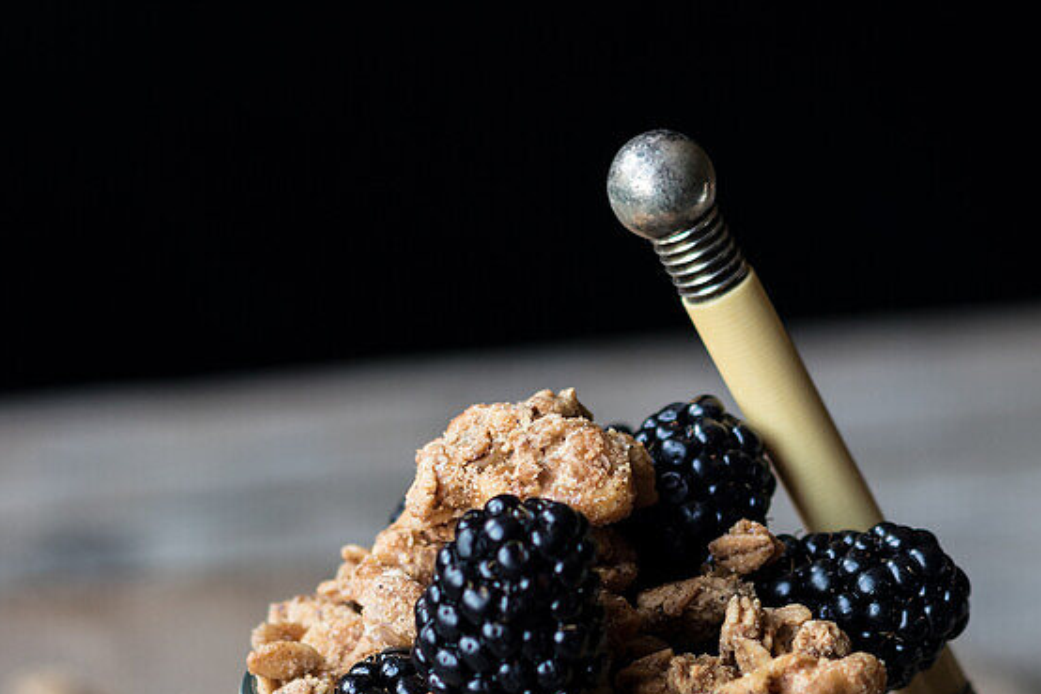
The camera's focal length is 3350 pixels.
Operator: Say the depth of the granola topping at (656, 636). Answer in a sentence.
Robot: By my estimate, the granola topping at (656, 636) is 395 mm from the camera.
